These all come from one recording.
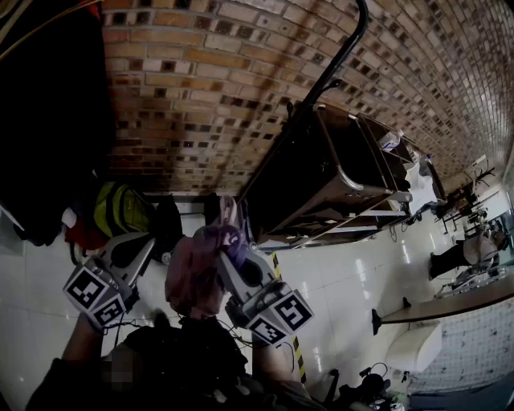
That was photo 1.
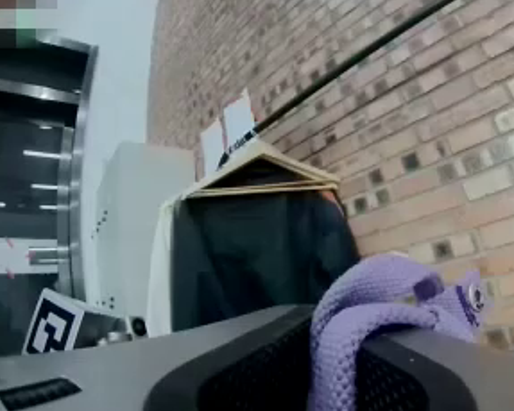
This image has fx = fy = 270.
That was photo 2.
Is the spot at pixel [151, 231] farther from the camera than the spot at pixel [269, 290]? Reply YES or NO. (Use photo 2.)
YES
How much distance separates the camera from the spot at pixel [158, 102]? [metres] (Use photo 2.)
2.22 m
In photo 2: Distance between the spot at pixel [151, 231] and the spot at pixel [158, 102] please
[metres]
1.36 m
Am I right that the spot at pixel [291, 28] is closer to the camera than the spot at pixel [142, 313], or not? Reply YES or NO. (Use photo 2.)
YES
